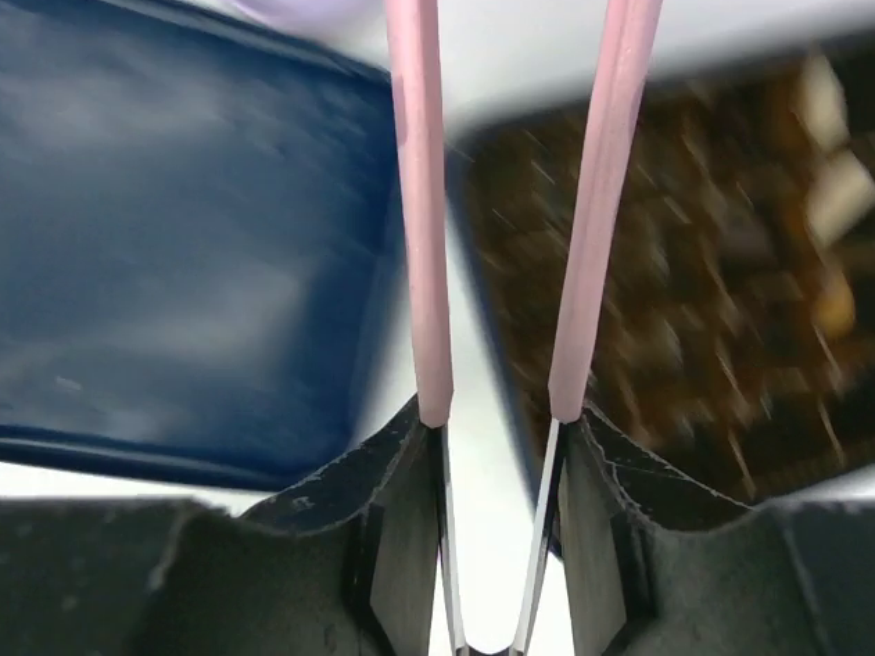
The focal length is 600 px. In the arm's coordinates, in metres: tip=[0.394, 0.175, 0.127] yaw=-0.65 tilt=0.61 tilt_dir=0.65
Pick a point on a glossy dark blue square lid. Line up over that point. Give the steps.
Glossy dark blue square lid: pixel (164, 243)
Where the gripper would land: (451, 285)
Offset right in the picture ≈ -0.112 m
Offset up in the picture ≈ 0.022 m
Picture right, in the arm's axes = (cos(yaw), sin(yaw)) = (cos(-0.65), sin(-0.65)) = (0.796, -0.605)
Picture up, in the arm's axes = (-sin(yaw), cos(yaw)) = (0.605, 0.796)
Move = offset right * picture right + offset up * picture up = -0.112 * (0.796, -0.605) + 0.022 * (0.605, 0.796) = (-0.076, 0.085) m
New position = tip + move = (0.394, 0.175) + (-0.076, 0.085) = (0.318, 0.260) m
Length of the move = sqrt((-0.076)^2 + 0.085^2) = 0.114 m
Already lined up (within 0.02 m)? 0.114 >= 0.02, so no
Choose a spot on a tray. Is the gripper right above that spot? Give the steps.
Tray: pixel (771, 400)
Where the gripper would land: (451, 285)
Offset right in the picture ≈ 0.136 m
Offset up in the picture ≈ -0.048 m
Picture right, in the arm's axes = (cos(yaw), sin(yaw)) = (cos(-0.65), sin(-0.65)) = (0.796, -0.605)
Picture up, in the arm's axes = (-sin(yaw), cos(yaw)) = (0.605, 0.796)
Move = offset right * picture right + offset up * picture up = 0.136 * (0.796, -0.605) + (-0.048) * (0.605, 0.796) = (0.079, -0.120) m
New position = tip + move = (0.394, 0.175) + (0.079, -0.120) = (0.473, 0.055) m
Length of the move = sqrt(0.079^2 + (-0.120)^2) = 0.144 m
Lined up (within 0.02 m)? 0.144 >= 0.02, so no
